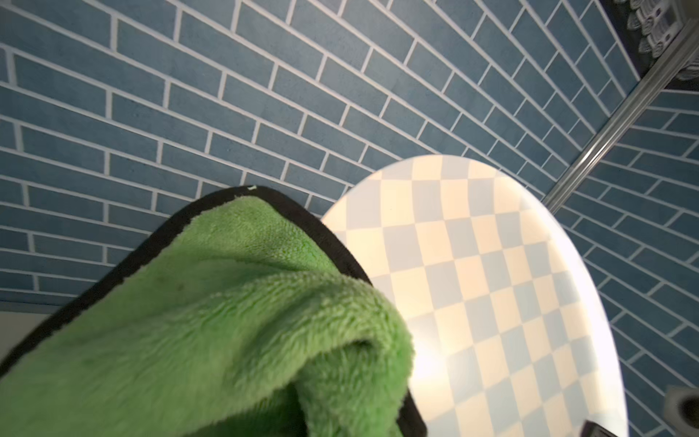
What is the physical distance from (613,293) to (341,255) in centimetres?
78.0

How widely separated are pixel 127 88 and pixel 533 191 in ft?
2.840

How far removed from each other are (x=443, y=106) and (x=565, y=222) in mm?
499

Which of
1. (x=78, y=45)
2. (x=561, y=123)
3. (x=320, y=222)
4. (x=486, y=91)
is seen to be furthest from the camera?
(x=561, y=123)

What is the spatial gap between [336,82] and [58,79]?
35.2 cm

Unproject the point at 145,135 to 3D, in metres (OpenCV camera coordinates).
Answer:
(-0.287, -0.135, 0.357)

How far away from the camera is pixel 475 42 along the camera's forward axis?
15.99 inches

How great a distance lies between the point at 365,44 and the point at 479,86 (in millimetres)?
240

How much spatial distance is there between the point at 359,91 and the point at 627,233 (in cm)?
68.0

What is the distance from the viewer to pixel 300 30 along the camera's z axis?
33.0 cm

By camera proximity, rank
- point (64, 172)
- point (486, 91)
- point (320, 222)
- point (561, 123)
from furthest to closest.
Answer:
point (561, 123) → point (486, 91) → point (64, 172) → point (320, 222)

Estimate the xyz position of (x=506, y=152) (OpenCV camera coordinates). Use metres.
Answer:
(0.377, -0.173, 0.556)

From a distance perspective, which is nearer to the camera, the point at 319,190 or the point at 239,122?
the point at 239,122

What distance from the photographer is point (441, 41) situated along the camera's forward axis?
38.5 centimetres

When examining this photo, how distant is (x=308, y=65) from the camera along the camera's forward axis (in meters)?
0.353

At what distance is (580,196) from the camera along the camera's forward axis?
0.641 m

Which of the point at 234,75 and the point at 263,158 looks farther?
the point at 263,158

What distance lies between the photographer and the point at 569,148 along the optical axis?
0.609 m

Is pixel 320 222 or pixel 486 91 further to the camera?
pixel 486 91

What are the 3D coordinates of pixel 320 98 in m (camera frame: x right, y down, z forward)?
(-0.033, -0.196, 0.380)

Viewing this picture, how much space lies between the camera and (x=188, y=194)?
0.418m

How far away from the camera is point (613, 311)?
1.788ft

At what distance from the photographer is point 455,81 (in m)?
0.432
